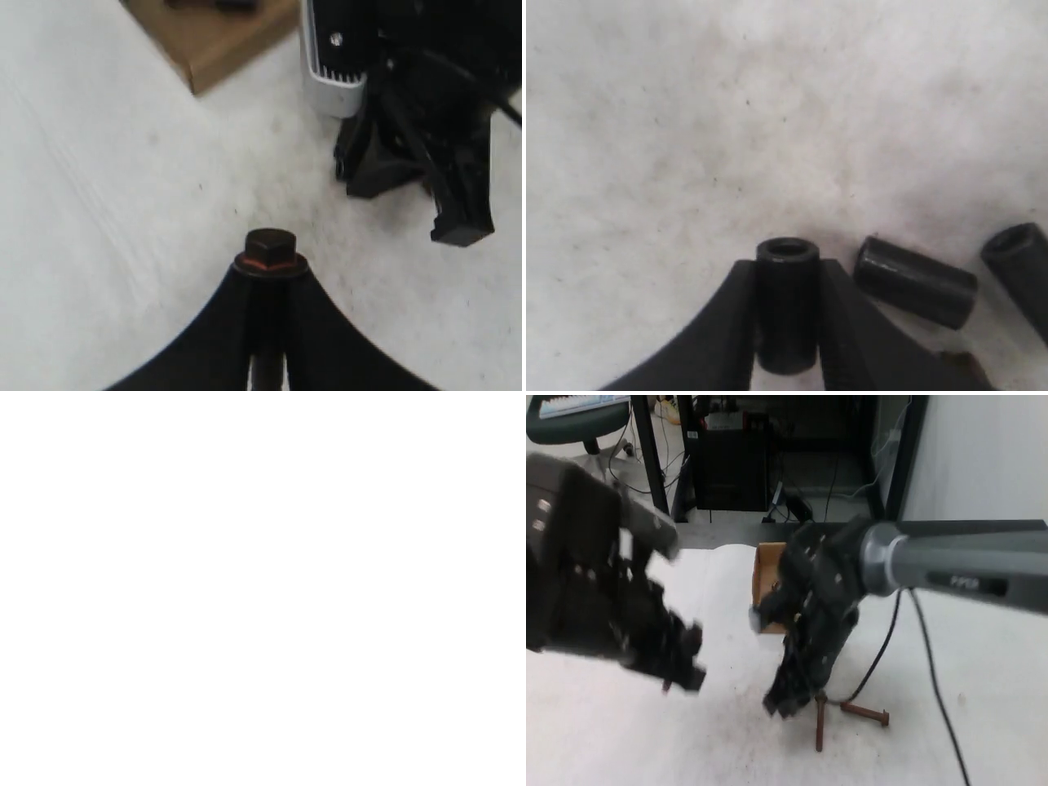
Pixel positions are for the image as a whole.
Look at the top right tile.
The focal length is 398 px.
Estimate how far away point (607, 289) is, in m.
0.16
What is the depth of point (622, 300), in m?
0.16
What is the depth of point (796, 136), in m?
0.14
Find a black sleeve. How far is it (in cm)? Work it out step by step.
Position in the image: (787, 313)
Edge pixels: (787, 237), (787, 374)
Size in pixels = 374 - 237 = 137 px
Actual size ~ 3.7 cm
Depth = focal length * actual size / size in pixels = 398 * 3.7 / 137 = 10.7 cm
